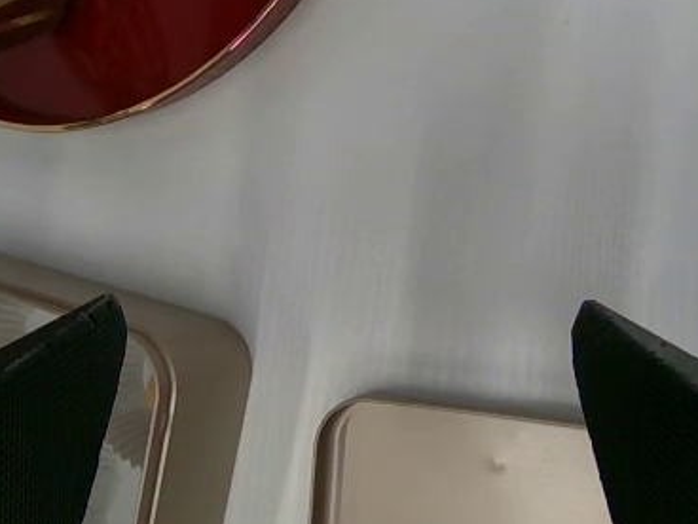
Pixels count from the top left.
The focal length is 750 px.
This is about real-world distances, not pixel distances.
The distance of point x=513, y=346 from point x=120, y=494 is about 0.185 metres.
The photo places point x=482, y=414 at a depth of 0.267 metres.
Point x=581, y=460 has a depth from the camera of 0.260 metres.
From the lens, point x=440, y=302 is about 0.283 metres away.
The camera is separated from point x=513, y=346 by 0.272 metres.
